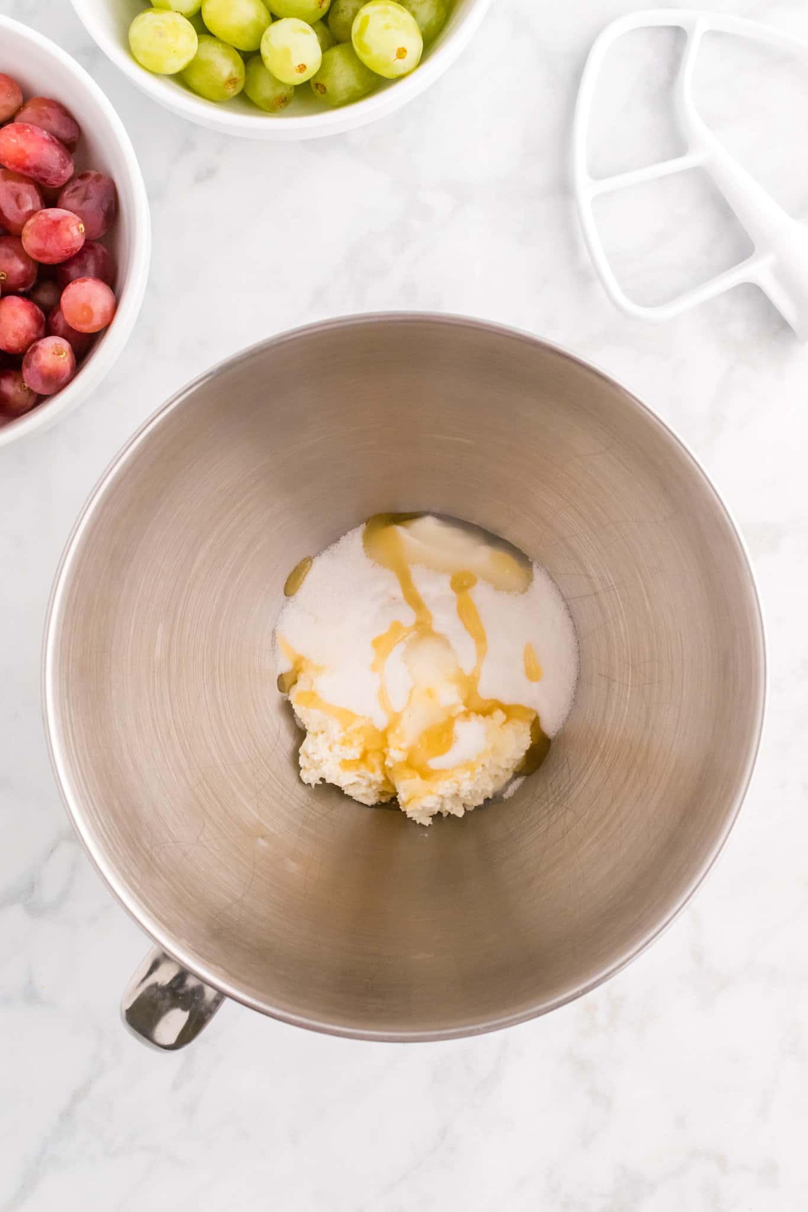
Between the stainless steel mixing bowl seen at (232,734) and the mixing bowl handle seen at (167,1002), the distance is 0.093 m.
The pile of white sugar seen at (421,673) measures 0.107 m across.
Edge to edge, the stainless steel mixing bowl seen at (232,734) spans 0.239 m.
